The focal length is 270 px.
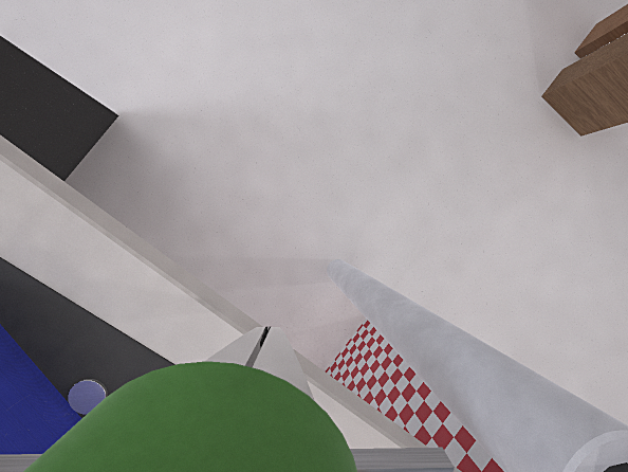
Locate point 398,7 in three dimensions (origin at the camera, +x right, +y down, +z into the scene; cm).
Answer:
(32.6, -89.2, 107.2)

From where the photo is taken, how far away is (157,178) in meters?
0.988

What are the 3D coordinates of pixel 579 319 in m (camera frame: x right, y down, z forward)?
(1.197, 0.377, 1.229)

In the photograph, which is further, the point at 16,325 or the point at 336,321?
the point at 336,321

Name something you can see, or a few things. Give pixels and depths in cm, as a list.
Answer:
- coin [87, 395]: 15.4 cm

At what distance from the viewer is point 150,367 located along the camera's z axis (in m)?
0.160

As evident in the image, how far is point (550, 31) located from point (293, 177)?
125.0 cm

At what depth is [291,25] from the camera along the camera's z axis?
1025 millimetres

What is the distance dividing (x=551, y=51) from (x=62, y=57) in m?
1.895

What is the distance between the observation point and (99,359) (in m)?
0.156

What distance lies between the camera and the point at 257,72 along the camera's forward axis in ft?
3.335

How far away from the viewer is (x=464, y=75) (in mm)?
1117

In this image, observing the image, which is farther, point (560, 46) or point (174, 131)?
point (560, 46)

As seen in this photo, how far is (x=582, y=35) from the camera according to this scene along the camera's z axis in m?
1.174

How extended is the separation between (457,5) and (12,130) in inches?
61.40

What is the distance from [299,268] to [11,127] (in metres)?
0.909

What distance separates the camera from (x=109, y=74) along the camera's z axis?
3.134ft

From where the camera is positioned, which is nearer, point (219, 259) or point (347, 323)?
point (219, 259)
